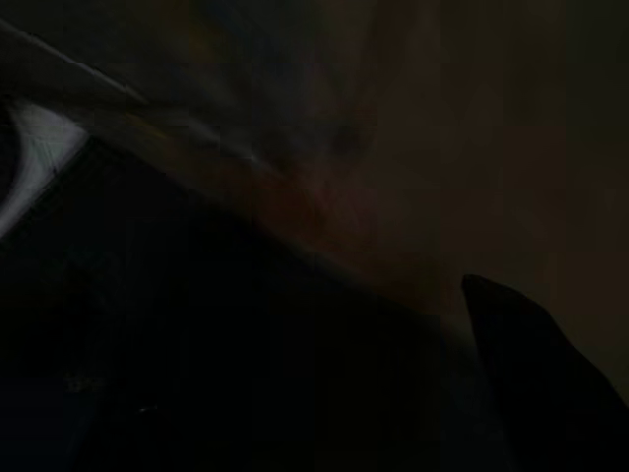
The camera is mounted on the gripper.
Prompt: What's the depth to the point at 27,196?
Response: Close to 69.0 cm.

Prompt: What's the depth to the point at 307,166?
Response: Close to 35.2 cm.

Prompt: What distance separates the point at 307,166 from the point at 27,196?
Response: That's roughly 60.0 cm.

